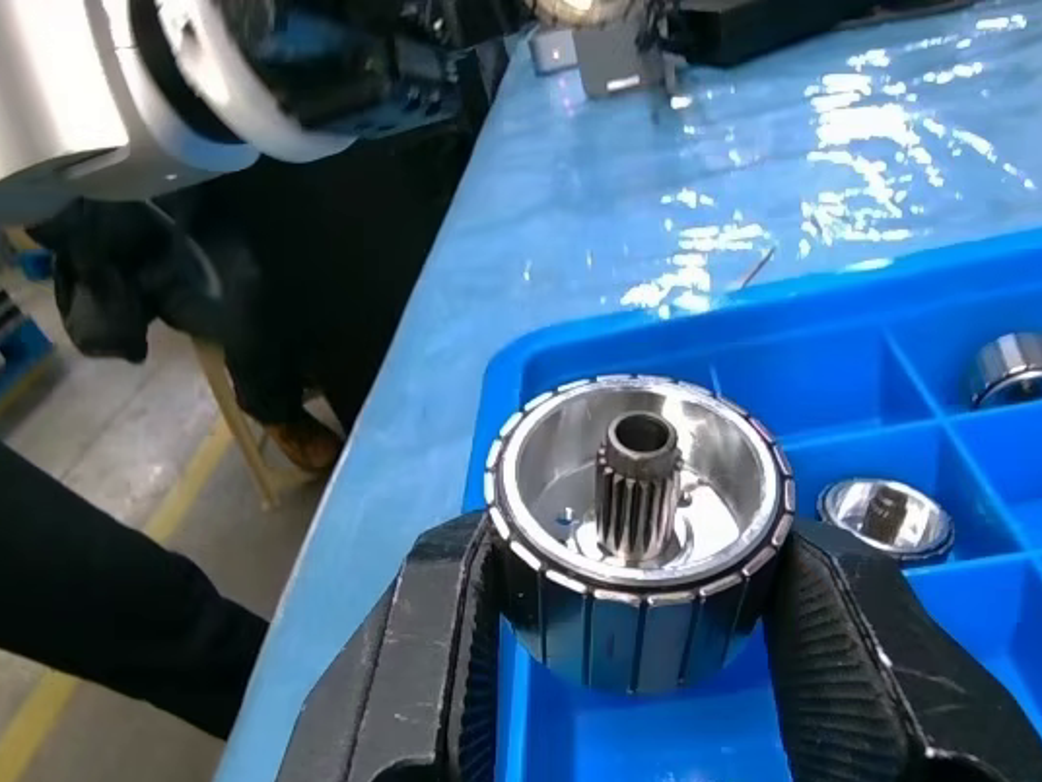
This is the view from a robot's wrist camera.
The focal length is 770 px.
The metal roller at pixel (638, 497) is roughly 3.3 centimeters across.
